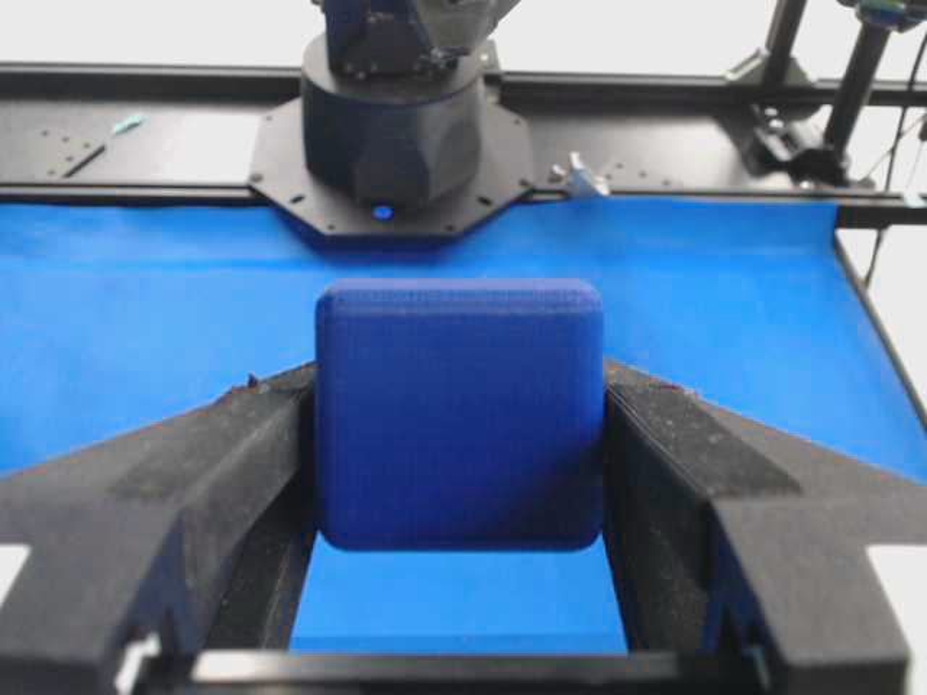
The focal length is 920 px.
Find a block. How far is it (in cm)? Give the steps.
Position in the image: (459, 413)
Edge pixels: (315, 415), (603, 415)
Size in the image = 603 - 315 = 288 px
Physical size: about 4.2 cm
Depth = focal length * physical size / size in the image = 920 * 4.2 / 288 = 13.4 cm
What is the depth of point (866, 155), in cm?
73.2
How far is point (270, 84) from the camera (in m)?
0.75
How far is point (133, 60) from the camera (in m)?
0.77
